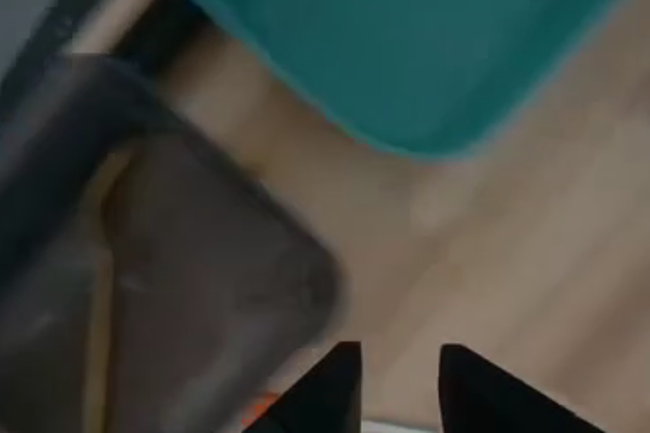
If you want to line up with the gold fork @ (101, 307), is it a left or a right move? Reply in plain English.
Compared with the jaws, the gold fork @ (101, 307) is off to the left.
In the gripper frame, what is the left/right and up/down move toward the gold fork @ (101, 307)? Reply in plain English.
The alignment correction needed for the gold fork @ (101, 307) in gripper coordinates is 13.7 cm left and 5.4 cm down.
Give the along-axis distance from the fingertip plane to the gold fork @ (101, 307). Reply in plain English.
Projected onto the approach axis, the distance from the fingertips to the gold fork @ (101, 307) comes to 16.1 cm.
